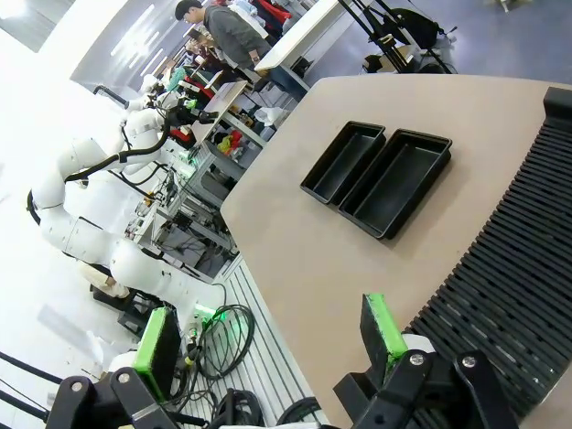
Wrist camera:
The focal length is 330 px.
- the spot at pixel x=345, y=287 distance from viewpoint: 20.0 inches
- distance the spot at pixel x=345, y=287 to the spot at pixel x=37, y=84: 169.3 inches
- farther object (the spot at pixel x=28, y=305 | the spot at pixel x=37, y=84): The spot at pixel x=37, y=84
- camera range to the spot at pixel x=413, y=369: 3.5 inches
